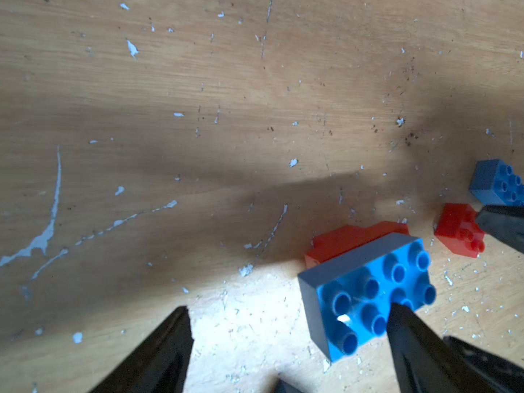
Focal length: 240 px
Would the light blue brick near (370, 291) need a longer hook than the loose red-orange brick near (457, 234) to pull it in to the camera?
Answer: No.
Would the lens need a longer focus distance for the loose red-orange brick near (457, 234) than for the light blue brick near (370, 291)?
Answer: Yes.
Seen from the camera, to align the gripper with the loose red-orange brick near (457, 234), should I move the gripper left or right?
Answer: Right.
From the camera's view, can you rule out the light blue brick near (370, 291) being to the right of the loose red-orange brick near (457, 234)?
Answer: Yes.
